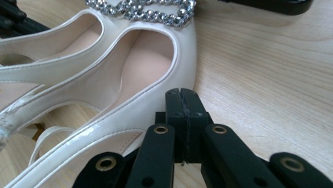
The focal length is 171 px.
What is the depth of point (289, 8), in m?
0.143
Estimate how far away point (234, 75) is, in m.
0.144
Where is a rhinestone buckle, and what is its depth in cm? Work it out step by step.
Location: (141, 9)
Opposite edges: (102, 13), (193, 13)
Span in the image = 193 - 102 = 91 px
Real span ≈ 8.4 cm
Depth = focal length × real span / span in the image = 171 × 8.4 / 91 = 15.8 cm
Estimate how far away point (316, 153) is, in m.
0.109
